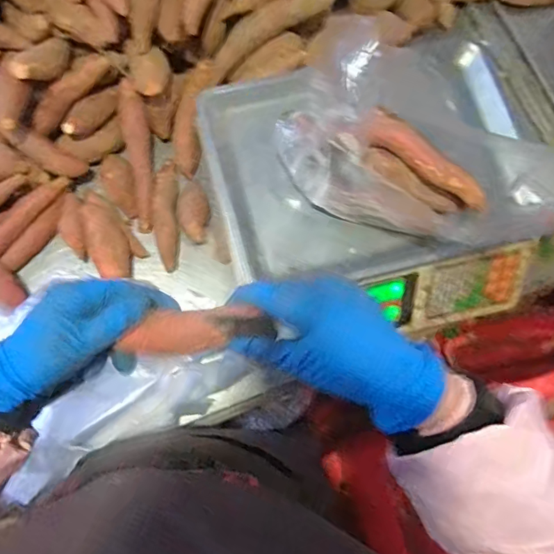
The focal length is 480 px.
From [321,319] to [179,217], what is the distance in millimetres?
312

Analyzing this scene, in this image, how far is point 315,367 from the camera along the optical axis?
32.5 cm

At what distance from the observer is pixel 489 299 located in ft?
2.043

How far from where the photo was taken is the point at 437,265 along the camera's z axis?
0.571 meters

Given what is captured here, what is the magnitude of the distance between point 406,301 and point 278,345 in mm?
299

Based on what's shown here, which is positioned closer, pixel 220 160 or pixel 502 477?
pixel 502 477

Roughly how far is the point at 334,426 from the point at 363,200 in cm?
48.5

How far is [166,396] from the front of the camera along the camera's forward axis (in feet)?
1.679

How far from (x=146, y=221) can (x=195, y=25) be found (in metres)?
0.234

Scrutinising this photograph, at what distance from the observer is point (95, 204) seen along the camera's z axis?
553 millimetres

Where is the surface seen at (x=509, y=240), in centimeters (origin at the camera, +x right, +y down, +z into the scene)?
(23.8, -3.9, 56.7)

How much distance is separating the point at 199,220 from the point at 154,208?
2.35 inches

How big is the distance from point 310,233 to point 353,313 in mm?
208

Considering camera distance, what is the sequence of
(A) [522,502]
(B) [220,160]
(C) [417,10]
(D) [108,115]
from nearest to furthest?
(A) [522,502] < (B) [220,160] < (D) [108,115] < (C) [417,10]

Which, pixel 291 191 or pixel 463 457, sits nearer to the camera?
pixel 463 457

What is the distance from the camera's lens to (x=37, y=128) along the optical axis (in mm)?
530

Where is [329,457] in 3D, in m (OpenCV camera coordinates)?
(0.075, 0.291, 0.805)

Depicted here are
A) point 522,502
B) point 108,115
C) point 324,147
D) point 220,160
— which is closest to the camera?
point 522,502

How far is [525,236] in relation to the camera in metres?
0.573

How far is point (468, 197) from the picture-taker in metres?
0.497

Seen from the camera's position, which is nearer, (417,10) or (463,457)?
(463,457)

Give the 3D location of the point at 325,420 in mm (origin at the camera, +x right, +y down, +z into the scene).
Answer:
(71, 240, 829)

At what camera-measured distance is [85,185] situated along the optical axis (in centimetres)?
59.5
